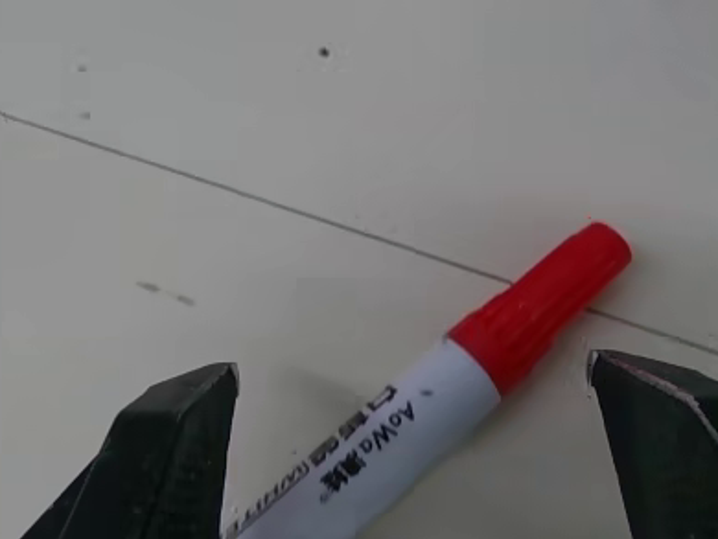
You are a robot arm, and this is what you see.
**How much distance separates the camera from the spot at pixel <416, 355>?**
Looks like 13.2 cm.

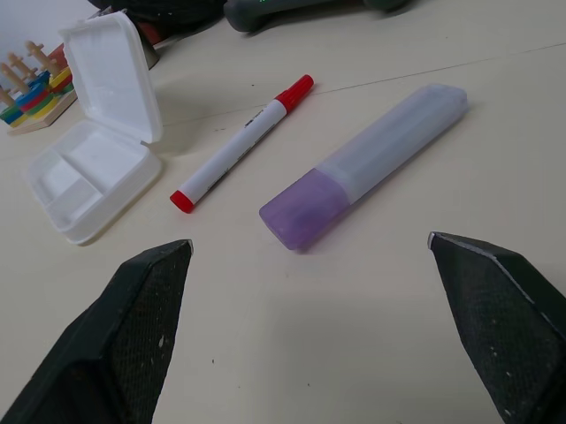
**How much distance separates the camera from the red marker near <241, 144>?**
Looks like 23.1 cm.

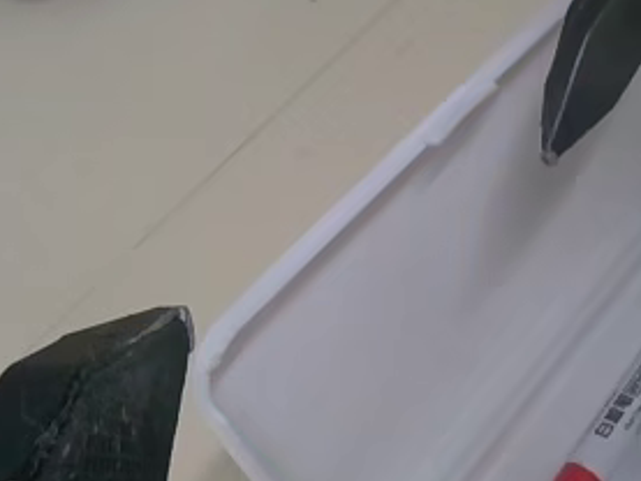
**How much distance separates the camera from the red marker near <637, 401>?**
Looks like 27.8 cm.

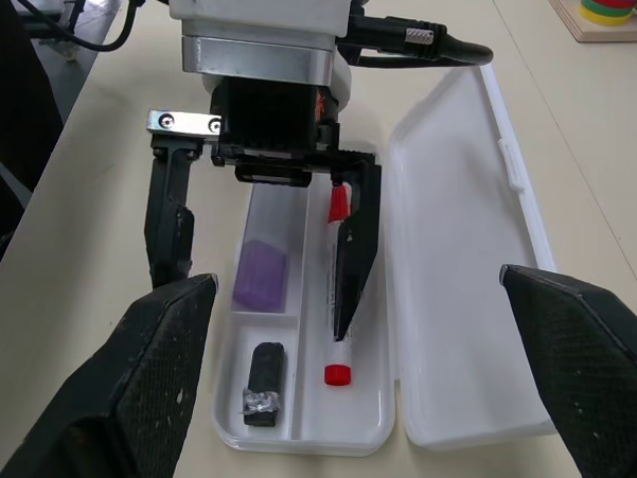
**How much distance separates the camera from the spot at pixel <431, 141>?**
Looks like 24.7 cm.

